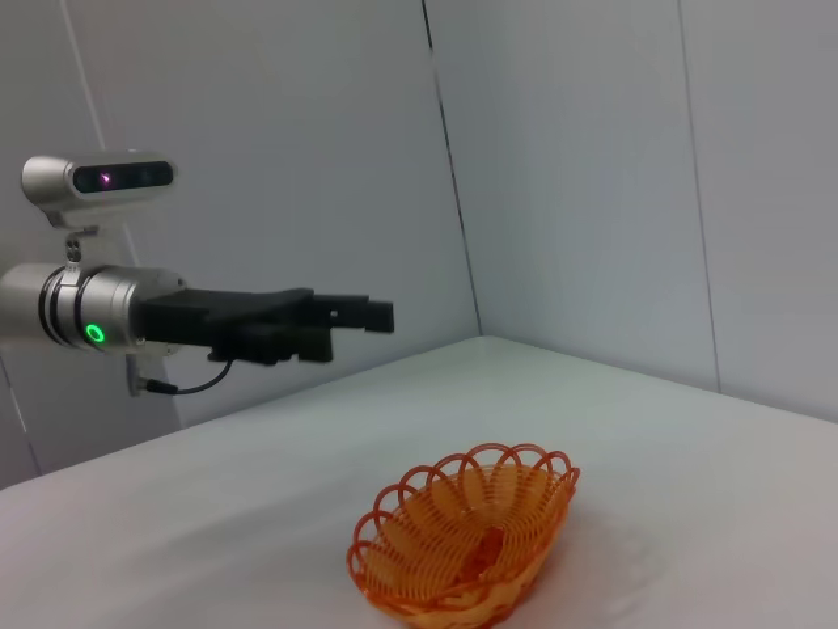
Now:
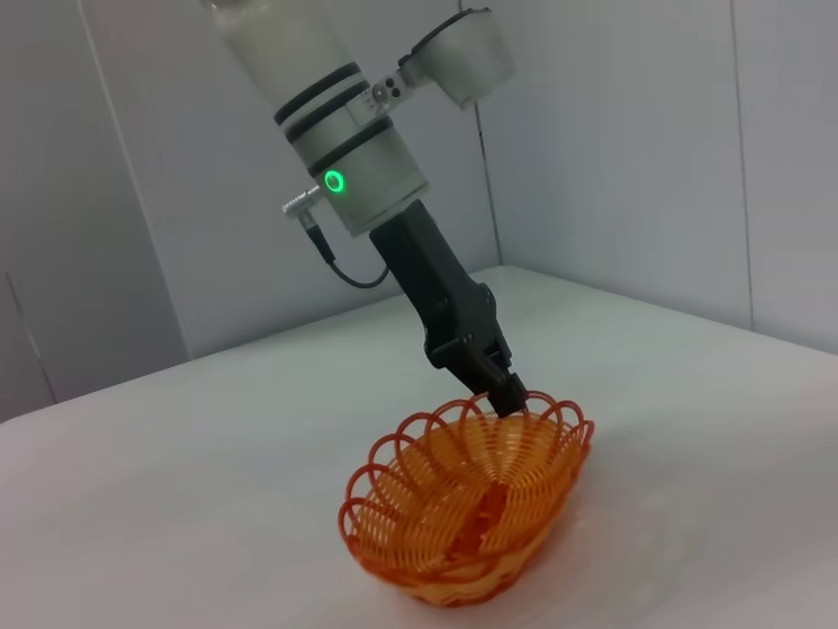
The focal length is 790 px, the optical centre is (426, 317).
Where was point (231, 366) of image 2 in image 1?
[224, 432]
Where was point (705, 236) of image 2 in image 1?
[671, 305]
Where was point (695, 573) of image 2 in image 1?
[677, 602]
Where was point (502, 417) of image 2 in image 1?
[497, 469]
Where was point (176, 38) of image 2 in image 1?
[180, 126]
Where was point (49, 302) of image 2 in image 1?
[39, 375]
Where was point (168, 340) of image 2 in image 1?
[154, 412]
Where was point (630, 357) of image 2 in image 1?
[607, 416]
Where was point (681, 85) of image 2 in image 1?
[645, 170]
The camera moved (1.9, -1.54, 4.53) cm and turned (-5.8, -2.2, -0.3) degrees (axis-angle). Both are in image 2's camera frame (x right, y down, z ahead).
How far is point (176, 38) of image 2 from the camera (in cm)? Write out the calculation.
Match in image 1: (180, 126)
Lens distortion: small
Without the rotation = (180, 126) rotated by (5.8, 2.2, 0.3) degrees = (207, 40)
Disparity in x = 207 - 176 = 31 px
Pixels from centre = 207 - 426 = -219 px
Depth = (focal length * move right - pixels from centre * move ahead) / disparity = (790 * 1.9 - (-219) * 4.53) / 31 = (1501 - (-992.07)) / 31 = 2493.07 / 31 = 80.4 cm
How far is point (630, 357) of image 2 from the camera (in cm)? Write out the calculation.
Match in image 1: (607, 416)
Lens distortion: small
Without the rotation = (607, 416) rotated by (5.8, 2.2, 0.3) degrees = (637, 337)
Disparity in y = 337 - 357 = -20 px
Pixels from centre = 337 - 317 = 20 px
Depth = (focal length * move down - pixels from centre * move ahead) / disparity = (790 * (-1.54) - 20 * 4.53) / (-20) = (-1216.6 - 90.6) / (-20) = -1307.2 / (-20) = 65.4 cm
